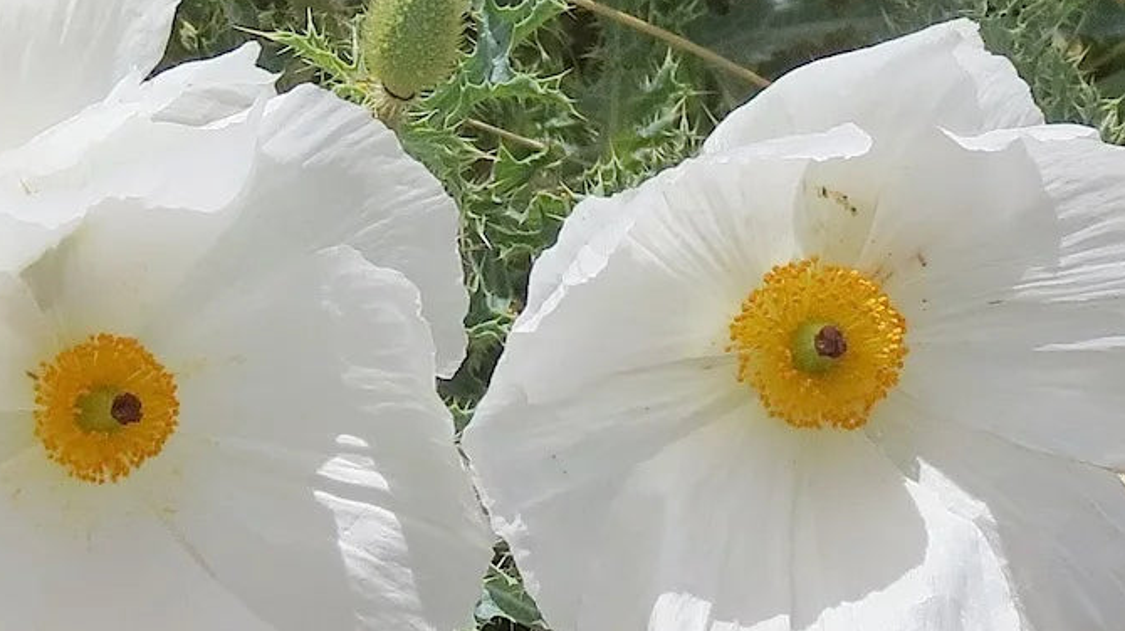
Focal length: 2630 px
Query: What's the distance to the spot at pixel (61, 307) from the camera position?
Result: 12.5 in
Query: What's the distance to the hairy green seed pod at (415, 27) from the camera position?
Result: 13.6 in
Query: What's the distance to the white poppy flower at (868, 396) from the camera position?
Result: 12.8 in
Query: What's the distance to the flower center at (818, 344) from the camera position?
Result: 12.6 in
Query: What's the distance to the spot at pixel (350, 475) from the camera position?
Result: 12.3 in
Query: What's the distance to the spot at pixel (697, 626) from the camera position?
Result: 12.4 in
